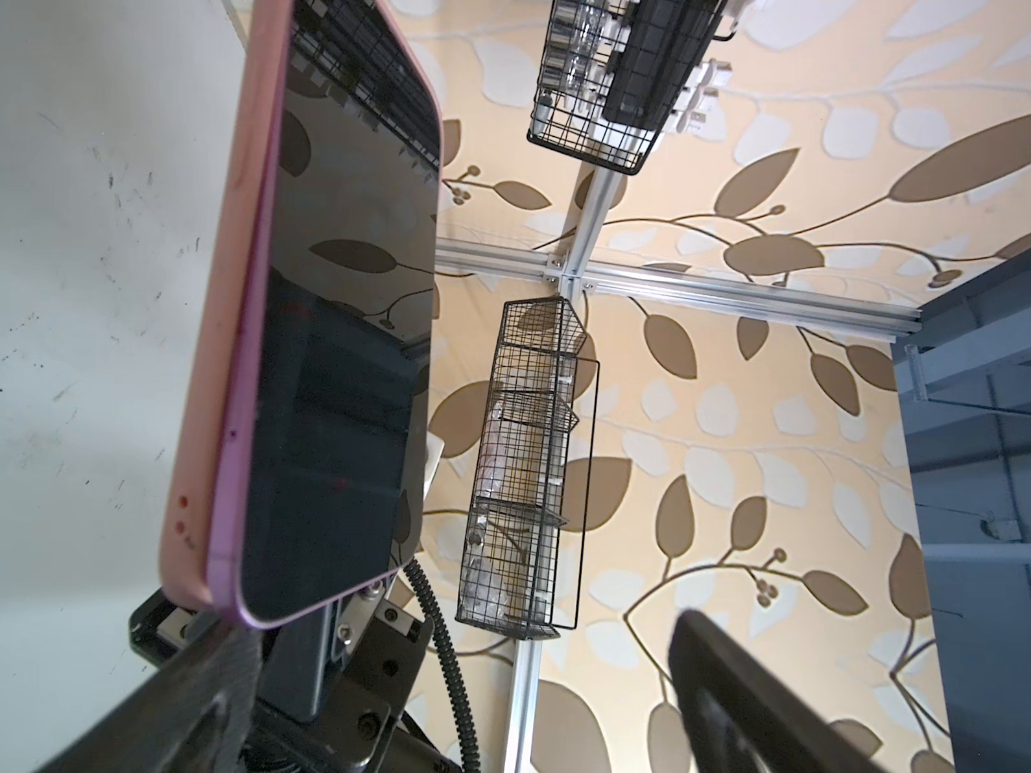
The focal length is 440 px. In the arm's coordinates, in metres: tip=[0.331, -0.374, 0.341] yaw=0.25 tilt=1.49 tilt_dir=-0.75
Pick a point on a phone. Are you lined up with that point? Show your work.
Phone: at (342, 322)
Spot straight below the gripper: (310, 607)
Offset right in the picture ≈ 0.061 m
Offset up in the picture ≈ -0.003 m
Picture right, in the arm's axes = (cos(yaw), sin(yaw)) = (cos(0.25), sin(0.25)) = (0.969, 0.247)
Picture up, in the arm's axes = (-sin(yaw), cos(yaw)) = (-0.247, 0.969)
Move = offset right × picture right + offset up × picture up = 0.061 × (0.969, 0.247) + (-0.003) × (-0.247, 0.969) = (0.060, 0.012) m
New position = tip + move = (0.331, -0.374) + (0.060, 0.012) = (0.391, -0.362) m
Length of the move = √(0.060² + 0.012²) = 0.061 m
Lined up (within 0.02 m)? 0.061 ≥ 0.02, so no
